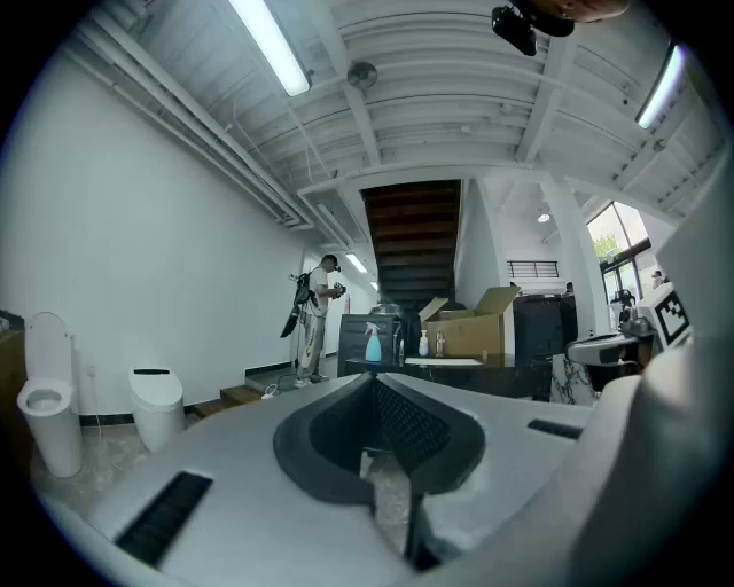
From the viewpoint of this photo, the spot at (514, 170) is 129 cm away.
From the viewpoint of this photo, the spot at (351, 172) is 167 cm away.
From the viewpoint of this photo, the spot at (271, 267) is 225 cm away.
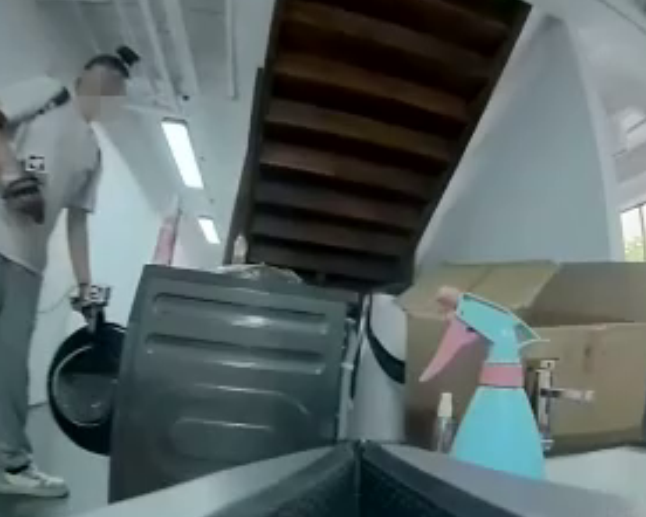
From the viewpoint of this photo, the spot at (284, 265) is 258 cm away.
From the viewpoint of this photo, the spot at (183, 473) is 68 cm away.
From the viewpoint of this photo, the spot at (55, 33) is 161 cm away.
